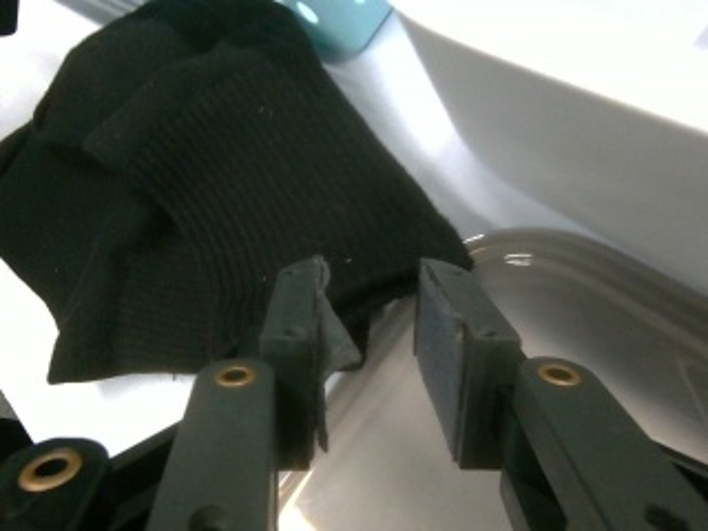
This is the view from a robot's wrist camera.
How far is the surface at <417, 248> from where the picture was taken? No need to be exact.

Looks like 5 inches.

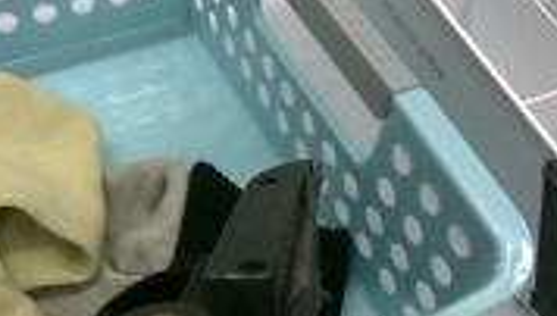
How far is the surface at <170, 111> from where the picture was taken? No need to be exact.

Looks like 11 inches.

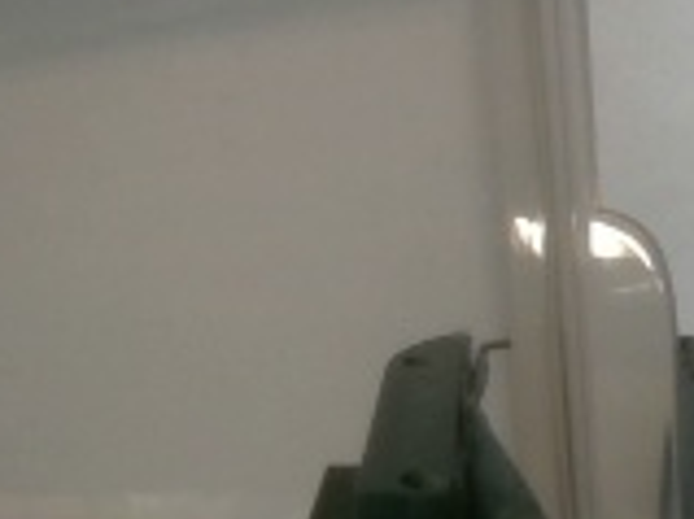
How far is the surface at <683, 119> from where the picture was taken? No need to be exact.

Looks like 6 inches.

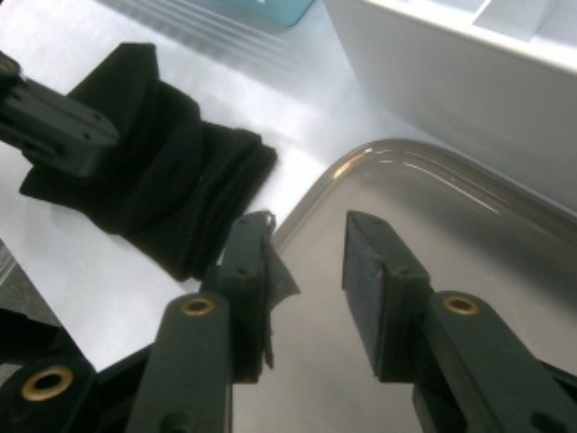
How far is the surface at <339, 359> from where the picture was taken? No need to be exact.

Looks like 6 inches.

